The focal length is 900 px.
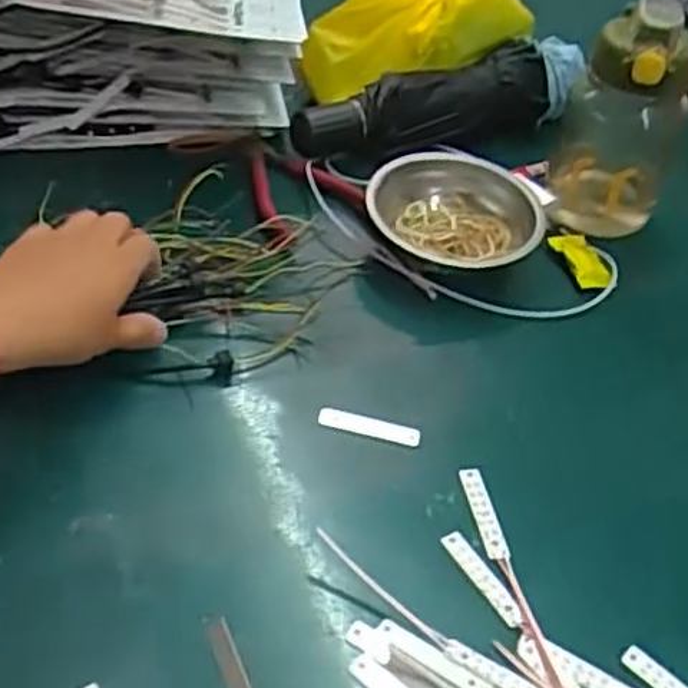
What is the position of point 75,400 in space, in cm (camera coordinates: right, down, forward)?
(-15.8, 3.3, 52.5)

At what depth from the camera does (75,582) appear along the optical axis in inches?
17.24

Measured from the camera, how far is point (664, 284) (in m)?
0.63

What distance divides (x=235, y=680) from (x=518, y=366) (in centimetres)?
27.1

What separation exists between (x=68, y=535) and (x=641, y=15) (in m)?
0.48

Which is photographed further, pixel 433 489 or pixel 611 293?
pixel 611 293

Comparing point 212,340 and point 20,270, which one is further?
point 212,340

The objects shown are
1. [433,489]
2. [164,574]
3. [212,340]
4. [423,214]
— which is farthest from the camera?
[423,214]

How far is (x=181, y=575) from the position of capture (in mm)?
447

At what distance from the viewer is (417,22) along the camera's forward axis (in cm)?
71.8

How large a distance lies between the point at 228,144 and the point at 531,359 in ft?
0.99

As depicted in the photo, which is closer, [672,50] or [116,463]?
[116,463]

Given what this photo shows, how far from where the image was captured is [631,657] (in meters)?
0.44

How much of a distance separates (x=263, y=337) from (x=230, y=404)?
2.67 inches

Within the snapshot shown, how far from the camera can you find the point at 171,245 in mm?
608

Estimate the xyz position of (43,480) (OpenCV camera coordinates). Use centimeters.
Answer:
(-16.1, 7.3, 48.1)

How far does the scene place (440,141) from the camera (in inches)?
28.80

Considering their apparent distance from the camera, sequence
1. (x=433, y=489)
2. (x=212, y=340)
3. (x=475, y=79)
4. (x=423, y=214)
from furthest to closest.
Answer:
(x=475, y=79) > (x=423, y=214) > (x=212, y=340) > (x=433, y=489)

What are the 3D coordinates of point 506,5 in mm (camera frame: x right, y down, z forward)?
(135, -281, 739)

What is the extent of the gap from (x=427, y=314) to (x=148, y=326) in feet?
0.62

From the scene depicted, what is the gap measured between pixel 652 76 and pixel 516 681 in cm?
39.2

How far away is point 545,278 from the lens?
642 mm

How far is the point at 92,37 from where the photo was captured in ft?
2.15
